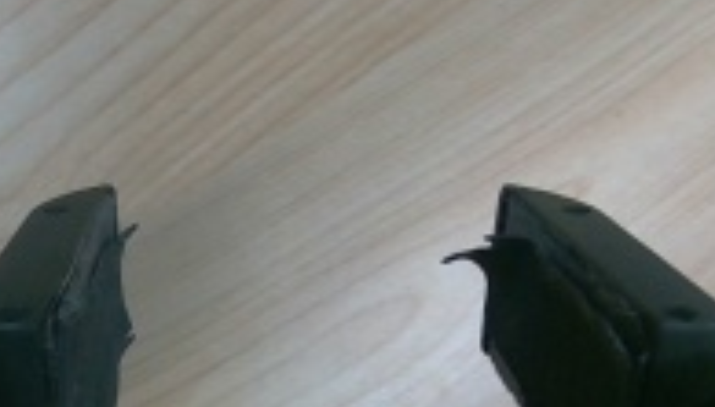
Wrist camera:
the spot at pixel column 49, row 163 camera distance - 16.0 centimetres.
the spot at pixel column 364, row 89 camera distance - 18.3 centimetres.
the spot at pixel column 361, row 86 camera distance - 18.2 centimetres.
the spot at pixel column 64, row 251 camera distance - 8.9 centimetres.
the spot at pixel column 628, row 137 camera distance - 20.0 centimetres.
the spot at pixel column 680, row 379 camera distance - 8.1 centimetres.
